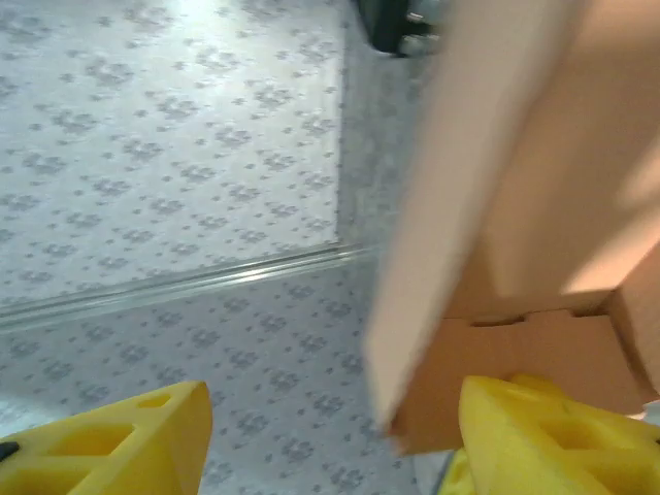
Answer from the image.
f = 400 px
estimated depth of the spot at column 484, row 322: 0.16 m
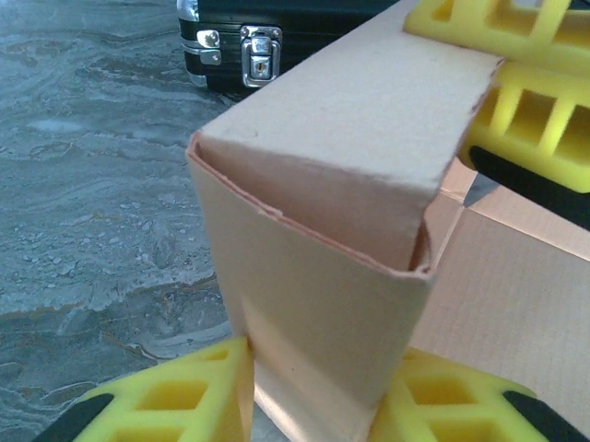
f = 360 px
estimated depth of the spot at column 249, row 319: 0.08 m
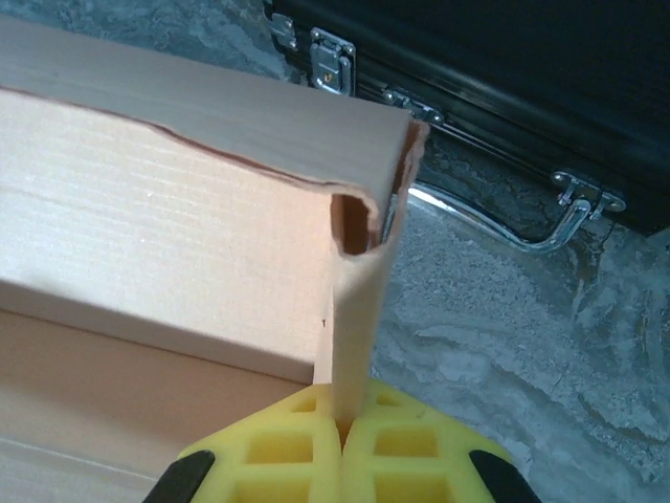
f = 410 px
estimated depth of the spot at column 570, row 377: 0.19 m
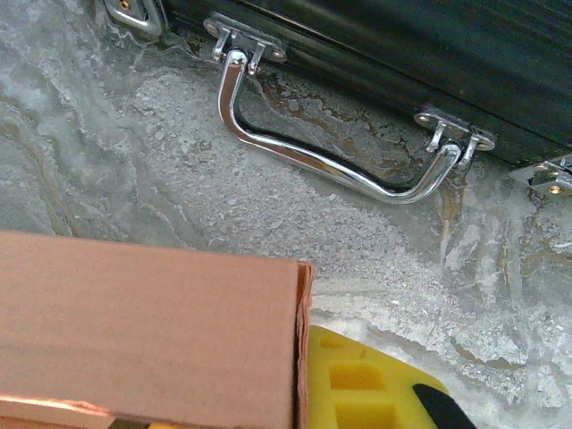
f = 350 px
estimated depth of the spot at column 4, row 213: 0.15 m
